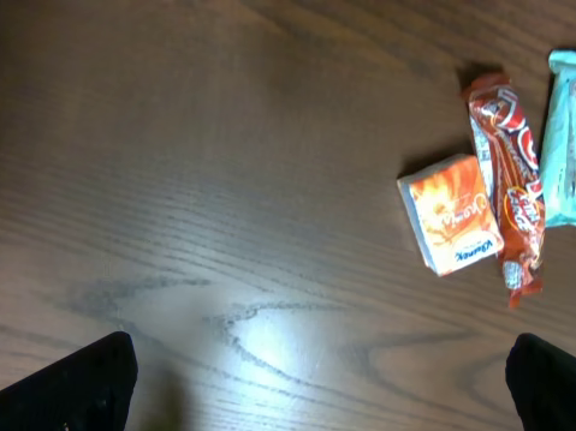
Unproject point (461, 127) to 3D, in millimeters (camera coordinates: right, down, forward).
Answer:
(125, -63, 272)

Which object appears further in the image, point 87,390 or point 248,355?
point 248,355

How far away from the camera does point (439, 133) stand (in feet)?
0.895

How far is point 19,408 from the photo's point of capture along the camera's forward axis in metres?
0.066

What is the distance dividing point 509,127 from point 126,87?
248 mm

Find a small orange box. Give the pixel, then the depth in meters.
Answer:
(450, 214), 0.255 meters

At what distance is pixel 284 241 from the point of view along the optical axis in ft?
0.943

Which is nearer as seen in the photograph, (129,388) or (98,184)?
(129,388)

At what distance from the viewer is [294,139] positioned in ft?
0.891

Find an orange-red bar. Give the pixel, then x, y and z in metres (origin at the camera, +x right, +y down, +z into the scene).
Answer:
[510, 180], at (0.149, -0.023, 0.249)

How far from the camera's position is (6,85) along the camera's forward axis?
0.260 meters

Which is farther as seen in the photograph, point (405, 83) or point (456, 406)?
point (456, 406)

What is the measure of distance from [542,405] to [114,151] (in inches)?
10.61

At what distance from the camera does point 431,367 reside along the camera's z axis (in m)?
0.314

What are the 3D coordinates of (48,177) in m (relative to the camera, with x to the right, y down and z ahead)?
(-0.159, -0.026, 0.273)

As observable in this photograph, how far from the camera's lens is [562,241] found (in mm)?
293

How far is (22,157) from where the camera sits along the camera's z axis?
0.269 m

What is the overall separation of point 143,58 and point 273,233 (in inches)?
5.65

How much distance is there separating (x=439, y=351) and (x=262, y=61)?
261 millimetres
